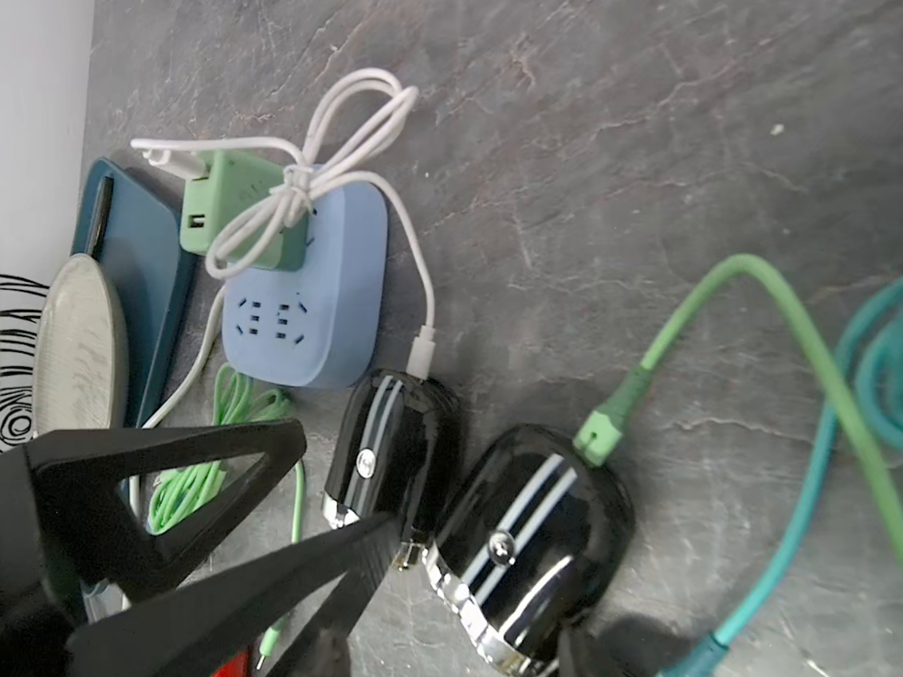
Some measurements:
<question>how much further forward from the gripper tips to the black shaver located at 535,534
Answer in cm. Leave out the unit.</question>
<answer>6.0</answer>
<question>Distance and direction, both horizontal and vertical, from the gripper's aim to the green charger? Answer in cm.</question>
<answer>8.6 to the left, 5.2 up</answer>
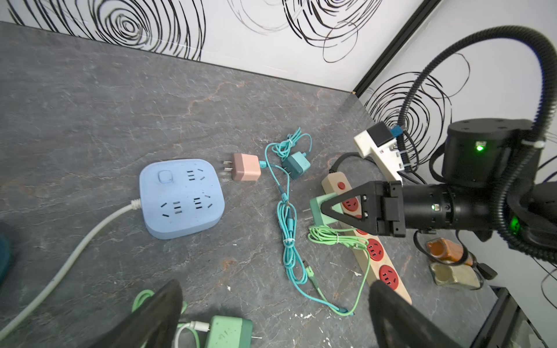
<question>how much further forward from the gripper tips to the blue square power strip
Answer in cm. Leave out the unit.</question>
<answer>16.1</answer>
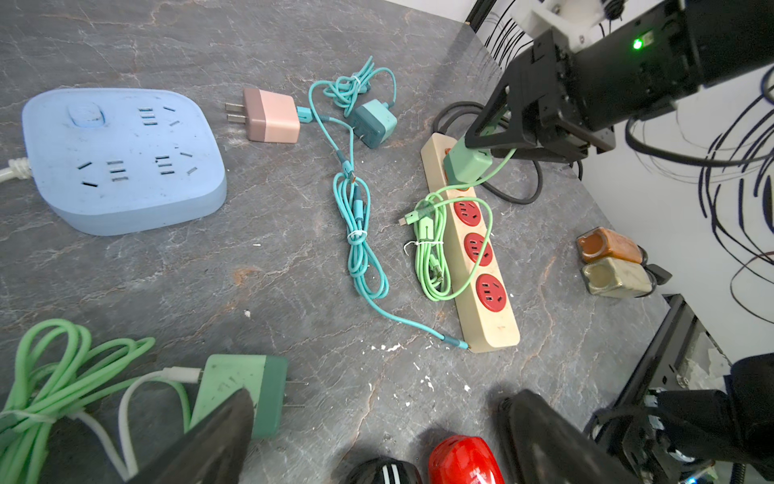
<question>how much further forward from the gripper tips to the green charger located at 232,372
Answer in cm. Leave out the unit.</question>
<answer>4.7</answer>
